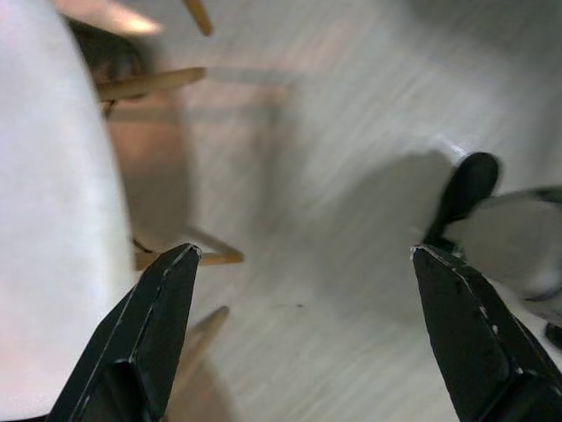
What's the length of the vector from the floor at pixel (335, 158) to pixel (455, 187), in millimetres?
198

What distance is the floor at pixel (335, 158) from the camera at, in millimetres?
627

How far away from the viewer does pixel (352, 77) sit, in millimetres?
595

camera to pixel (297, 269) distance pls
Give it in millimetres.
670

